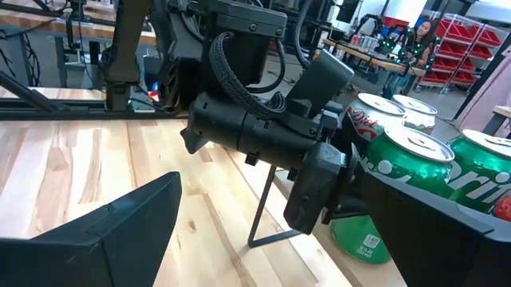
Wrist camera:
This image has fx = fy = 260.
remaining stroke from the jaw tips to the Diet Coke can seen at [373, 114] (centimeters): 17
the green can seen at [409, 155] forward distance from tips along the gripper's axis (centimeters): 8
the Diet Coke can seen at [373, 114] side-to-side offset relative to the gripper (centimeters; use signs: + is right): 11
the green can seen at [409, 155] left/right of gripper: right
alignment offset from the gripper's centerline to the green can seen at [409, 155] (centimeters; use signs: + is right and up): 10, -2
